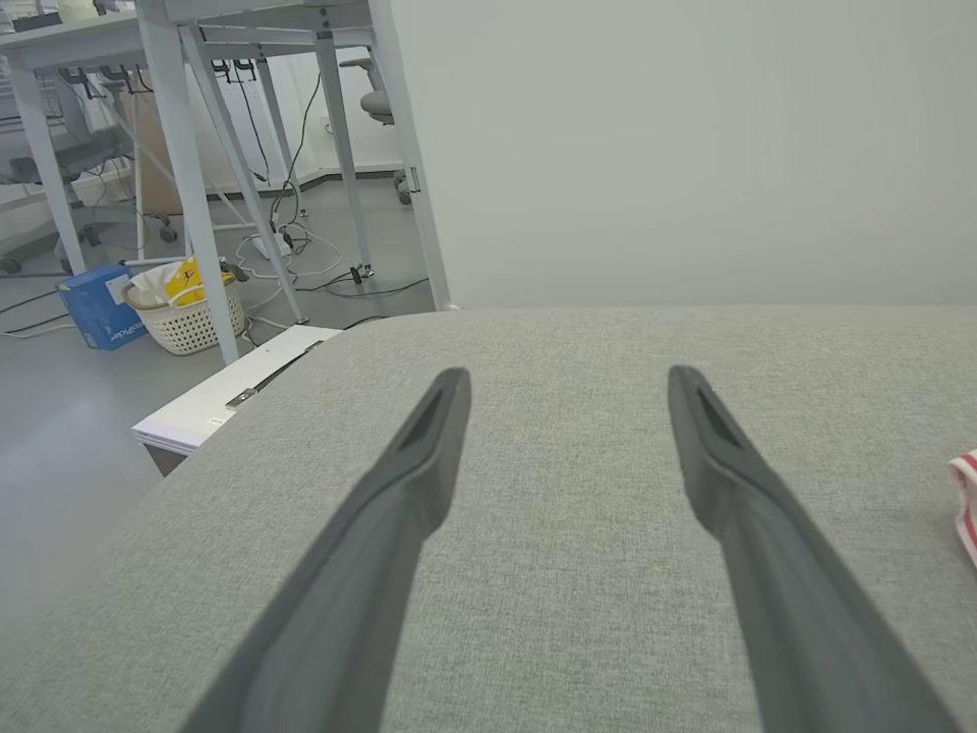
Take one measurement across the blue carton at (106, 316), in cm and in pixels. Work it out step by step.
Physical size ≈ 22.1 cm
Opposite edges: (90, 271), (118, 346)
Size in the image = √((118 − 90)² + (346 − 271)²) = 80 px
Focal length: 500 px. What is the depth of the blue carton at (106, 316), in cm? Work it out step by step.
Depth = focal length × physical size ÷ size in the image = 500 × 22.1 ÷ 80 = 138.1 cm
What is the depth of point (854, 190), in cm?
59.7
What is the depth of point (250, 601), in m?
0.240
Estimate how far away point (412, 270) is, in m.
1.689
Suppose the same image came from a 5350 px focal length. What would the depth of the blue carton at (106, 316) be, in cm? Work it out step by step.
Depth = focal length × physical size ÷ size in the image = 5350 × 22.1 ÷ 80 = 1477.9 cm
